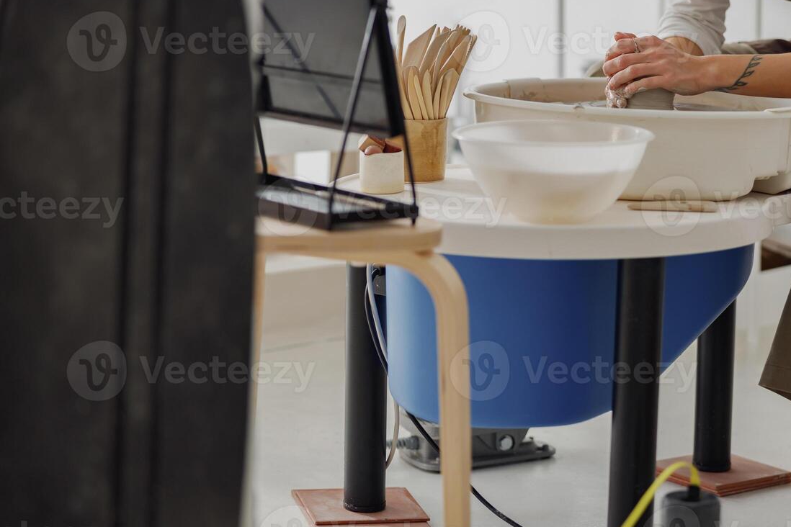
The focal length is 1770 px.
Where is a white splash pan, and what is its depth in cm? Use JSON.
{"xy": [680, 134], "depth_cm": 208.0}
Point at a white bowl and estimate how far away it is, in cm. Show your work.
Pixel: (554, 166)
Opposite edges: (467, 164), (639, 166)
Apparent span = √((639 − 467)² + (166 − 164)²) = 172 px
Real span ≈ 18.6 cm
Depth = focal length × real span / apparent span = 1770 × 18.6 / 172 = 191.4 cm
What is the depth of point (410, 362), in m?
2.189
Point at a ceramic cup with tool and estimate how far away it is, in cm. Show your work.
Pixel: (430, 94)
Opposite edges: (419, 181), (436, 26)
Apparent span = √((436 − 419)² + (181 − 26)²) = 156 px
Real span ≈ 19.3 cm
Depth = focal length × real span / apparent span = 1770 × 19.3 / 156 = 219.0 cm
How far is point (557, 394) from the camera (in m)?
2.136
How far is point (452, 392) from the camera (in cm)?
182.0
